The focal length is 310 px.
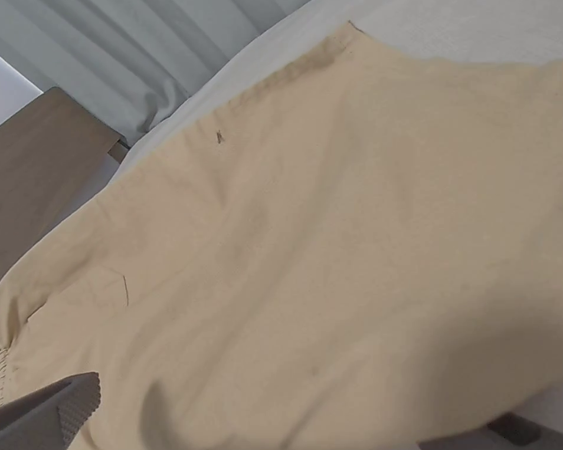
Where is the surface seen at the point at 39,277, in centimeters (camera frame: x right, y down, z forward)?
(-21.7, 4.9, 22.3)

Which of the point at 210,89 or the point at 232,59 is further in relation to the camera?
the point at 232,59

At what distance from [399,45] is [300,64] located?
8.1 centimetres

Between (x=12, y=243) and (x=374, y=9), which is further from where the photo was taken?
(x=12, y=243)

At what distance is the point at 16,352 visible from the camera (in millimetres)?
225

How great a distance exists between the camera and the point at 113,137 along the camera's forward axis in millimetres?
1182

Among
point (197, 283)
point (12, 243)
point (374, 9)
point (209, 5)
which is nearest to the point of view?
point (197, 283)

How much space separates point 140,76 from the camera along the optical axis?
1.043 m

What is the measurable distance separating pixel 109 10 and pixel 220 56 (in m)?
0.445

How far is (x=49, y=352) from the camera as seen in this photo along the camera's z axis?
20.9 cm

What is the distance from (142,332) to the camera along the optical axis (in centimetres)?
13.6

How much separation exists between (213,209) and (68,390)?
0.151 meters

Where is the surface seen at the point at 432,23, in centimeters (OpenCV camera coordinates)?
(12.2, -15.5, 20.4)

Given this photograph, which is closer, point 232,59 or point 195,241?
point 195,241

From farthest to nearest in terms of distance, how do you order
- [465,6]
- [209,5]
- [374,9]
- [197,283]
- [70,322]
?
1. [209,5]
2. [374,9]
3. [70,322]
4. [465,6]
5. [197,283]

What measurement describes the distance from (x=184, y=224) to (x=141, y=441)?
144 mm

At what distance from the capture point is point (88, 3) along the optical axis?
2.680ft

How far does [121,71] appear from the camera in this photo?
39.69 inches

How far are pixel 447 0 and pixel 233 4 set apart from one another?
902mm

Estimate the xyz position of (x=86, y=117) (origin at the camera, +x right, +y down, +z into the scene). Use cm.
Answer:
(-83.0, -47.0, 111.2)

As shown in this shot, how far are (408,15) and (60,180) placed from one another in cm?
116.0

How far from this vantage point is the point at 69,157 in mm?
997

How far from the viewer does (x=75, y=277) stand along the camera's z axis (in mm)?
230
